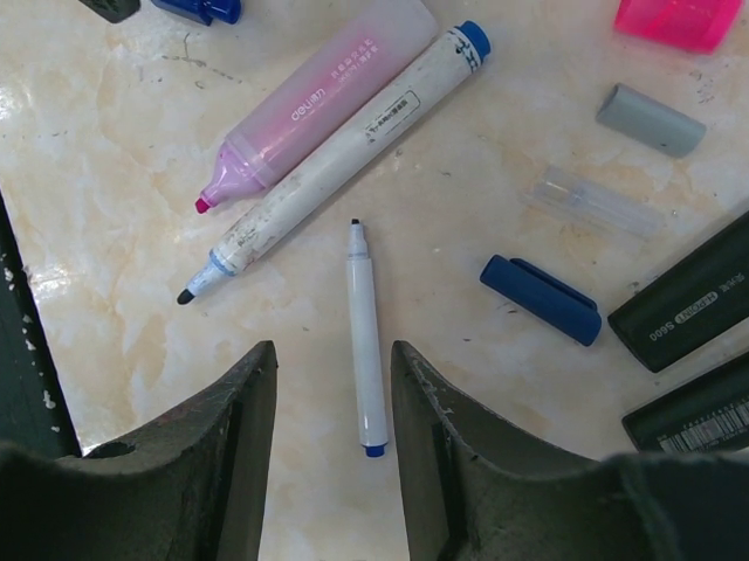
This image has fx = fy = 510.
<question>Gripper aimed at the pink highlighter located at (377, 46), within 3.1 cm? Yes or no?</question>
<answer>no</answer>
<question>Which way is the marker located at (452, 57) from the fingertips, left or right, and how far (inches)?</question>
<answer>1.5 in to the right</answer>
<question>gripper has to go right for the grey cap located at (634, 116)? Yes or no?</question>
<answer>yes</answer>
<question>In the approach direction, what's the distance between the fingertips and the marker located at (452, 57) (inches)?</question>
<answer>3.1 in</answer>
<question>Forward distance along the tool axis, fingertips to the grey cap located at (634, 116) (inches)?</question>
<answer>2.5 in</answer>
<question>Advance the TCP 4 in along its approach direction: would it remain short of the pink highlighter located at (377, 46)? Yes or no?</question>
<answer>no</answer>
